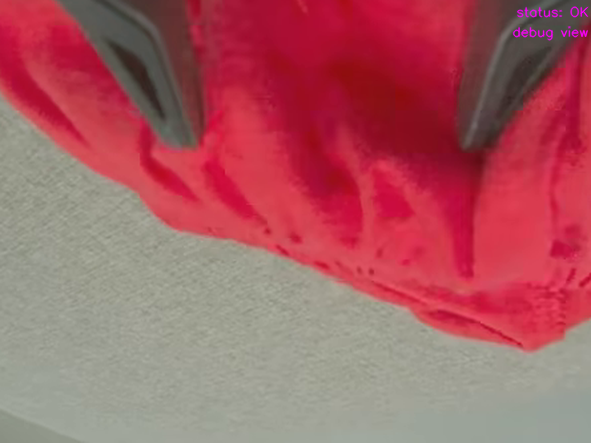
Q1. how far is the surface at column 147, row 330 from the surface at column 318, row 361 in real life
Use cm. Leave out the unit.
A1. 8

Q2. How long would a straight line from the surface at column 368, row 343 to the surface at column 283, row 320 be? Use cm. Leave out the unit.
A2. 4

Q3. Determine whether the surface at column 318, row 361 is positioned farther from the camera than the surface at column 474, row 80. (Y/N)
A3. Y

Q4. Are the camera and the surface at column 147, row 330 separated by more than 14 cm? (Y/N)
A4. Y

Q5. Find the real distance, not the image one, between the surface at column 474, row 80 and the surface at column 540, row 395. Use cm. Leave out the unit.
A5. 28

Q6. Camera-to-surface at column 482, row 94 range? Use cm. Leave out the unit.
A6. 9

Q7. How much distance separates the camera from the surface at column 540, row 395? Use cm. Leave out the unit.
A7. 33

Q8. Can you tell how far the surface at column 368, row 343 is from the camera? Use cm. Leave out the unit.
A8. 29

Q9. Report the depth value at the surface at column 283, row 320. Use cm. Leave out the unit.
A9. 29

